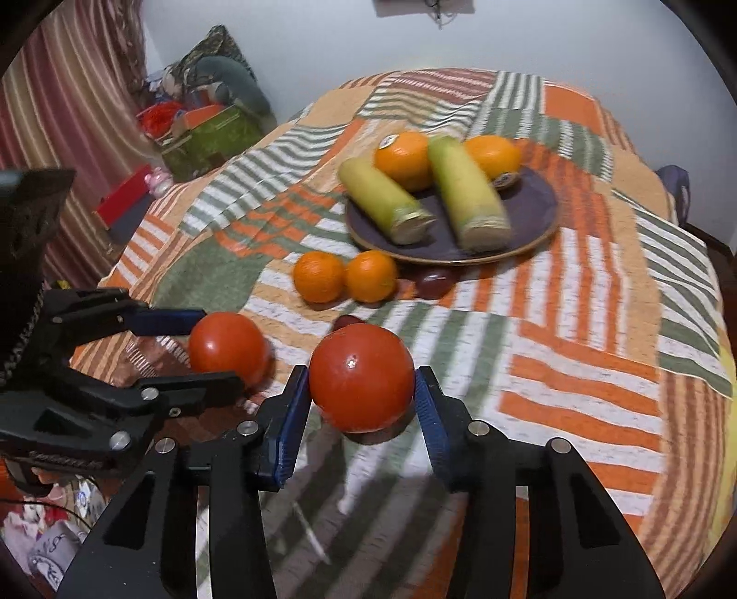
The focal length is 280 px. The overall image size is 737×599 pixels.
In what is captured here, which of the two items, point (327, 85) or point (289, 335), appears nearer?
point (289, 335)

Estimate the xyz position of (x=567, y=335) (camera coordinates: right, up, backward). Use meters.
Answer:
(0.125, -0.018, -0.139)

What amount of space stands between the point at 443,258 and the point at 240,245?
0.204 meters

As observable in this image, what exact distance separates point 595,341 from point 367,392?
14.7 centimetres

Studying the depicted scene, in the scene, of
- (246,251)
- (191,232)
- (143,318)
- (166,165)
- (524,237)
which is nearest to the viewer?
(143,318)

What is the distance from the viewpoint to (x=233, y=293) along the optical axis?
0.223 metres

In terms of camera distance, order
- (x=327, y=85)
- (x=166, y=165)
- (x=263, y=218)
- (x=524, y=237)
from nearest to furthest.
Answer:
(x=524, y=237) < (x=263, y=218) < (x=327, y=85) < (x=166, y=165)

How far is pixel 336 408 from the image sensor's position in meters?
0.100

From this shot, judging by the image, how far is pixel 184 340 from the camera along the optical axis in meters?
0.195

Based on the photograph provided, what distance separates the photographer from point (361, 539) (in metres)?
0.091

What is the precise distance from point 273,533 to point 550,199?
0.964ft

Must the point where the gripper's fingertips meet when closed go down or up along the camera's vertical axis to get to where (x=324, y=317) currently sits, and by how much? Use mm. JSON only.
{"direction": "up", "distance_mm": 29}

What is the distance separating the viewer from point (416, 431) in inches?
4.88

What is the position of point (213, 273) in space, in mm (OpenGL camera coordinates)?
(-145, 31, -253)

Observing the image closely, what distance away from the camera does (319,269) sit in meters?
0.181

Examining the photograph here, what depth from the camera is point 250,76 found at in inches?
41.88

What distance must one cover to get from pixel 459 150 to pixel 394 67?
3.899 feet

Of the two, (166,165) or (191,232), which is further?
(166,165)

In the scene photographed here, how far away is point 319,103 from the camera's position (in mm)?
447

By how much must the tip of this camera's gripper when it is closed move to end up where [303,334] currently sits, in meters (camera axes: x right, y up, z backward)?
(-0.038, 0.018, -0.053)

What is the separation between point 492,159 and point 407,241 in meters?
0.110

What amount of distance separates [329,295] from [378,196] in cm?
8.8

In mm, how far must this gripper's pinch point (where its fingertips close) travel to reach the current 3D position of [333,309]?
73

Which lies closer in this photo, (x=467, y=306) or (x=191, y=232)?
(x=467, y=306)

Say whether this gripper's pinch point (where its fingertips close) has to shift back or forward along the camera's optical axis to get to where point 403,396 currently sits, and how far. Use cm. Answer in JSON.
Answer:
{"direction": "back", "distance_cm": 2.6}

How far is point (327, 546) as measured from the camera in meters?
0.089

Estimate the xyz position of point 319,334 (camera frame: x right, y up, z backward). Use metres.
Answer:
(-0.026, -0.018, -0.178)
